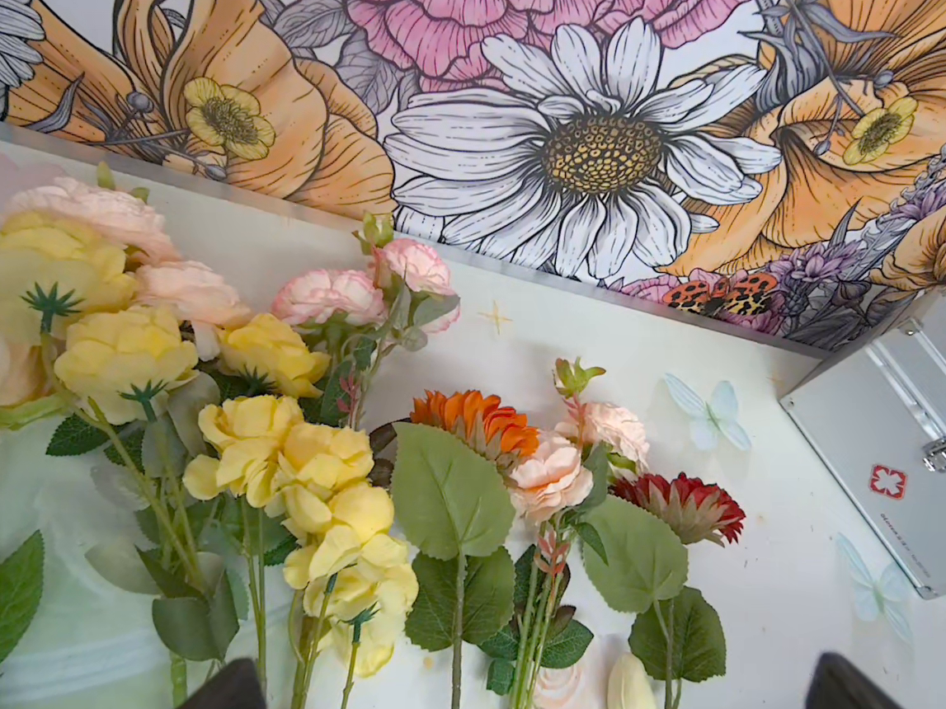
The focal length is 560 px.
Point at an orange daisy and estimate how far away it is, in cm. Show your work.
Location: (479, 421)
Edges: (427, 391), (530, 458)
Apparent size = √((530 - 427)² + (458 - 391)²) = 123 px
Actual size ≈ 7.9 cm
Depth = focal length · actual size / apparent size = 560 · 7.9 / 123 = 36.0 cm
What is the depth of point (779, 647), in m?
0.47
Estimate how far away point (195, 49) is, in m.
0.36
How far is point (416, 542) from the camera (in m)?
0.35
